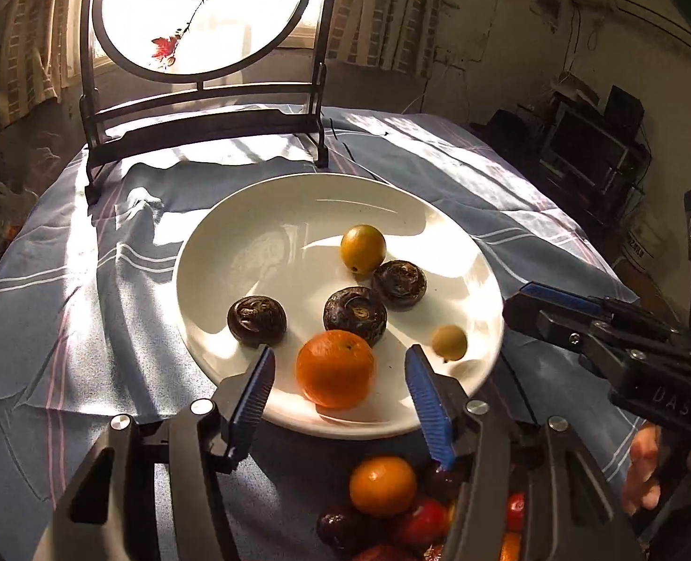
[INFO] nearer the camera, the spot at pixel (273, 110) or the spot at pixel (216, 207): The spot at pixel (216, 207)
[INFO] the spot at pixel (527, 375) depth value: 7.9in
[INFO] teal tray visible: No
